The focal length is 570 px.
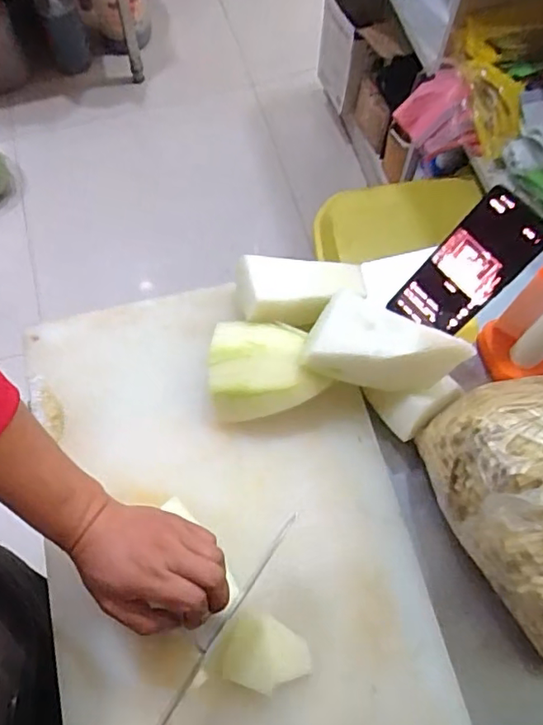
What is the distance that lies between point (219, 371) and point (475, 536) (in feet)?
0.94

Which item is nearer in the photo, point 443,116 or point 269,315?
point 269,315

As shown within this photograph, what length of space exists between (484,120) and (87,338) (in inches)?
34.10

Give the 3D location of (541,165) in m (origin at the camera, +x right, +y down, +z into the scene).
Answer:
(0.456, -0.329, 1.042)

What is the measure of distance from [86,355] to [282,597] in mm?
328

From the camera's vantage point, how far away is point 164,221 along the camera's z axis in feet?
6.13

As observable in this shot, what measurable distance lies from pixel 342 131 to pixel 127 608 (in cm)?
169.7

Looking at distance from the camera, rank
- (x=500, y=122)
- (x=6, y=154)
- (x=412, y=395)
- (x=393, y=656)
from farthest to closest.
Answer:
(x=6, y=154) > (x=500, y=122) > (x=412, y=395) > (x=393, y=656)

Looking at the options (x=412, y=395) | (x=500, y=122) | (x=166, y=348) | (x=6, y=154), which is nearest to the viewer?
(x=412, y=395)

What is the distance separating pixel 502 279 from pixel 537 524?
23.6 centimetres

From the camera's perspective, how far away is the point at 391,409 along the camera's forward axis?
1.891ft

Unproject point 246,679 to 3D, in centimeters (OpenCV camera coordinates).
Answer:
(-2.2, 27.5, 47.3)

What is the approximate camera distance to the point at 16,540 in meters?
0.76

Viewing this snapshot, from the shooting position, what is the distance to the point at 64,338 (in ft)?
2.05

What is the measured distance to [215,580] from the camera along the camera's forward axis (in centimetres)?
42.7

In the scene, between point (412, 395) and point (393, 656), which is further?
point (412, 395)

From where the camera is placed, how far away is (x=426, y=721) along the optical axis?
473 mm

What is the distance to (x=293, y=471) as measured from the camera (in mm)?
565

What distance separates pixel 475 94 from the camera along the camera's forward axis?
44.14 inches

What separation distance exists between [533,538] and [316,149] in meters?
1.63

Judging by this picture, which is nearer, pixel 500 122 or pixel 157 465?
pixel 157 465

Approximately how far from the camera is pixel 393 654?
50.1cm

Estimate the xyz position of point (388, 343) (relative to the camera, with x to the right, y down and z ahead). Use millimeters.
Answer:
(109, -16, 550)
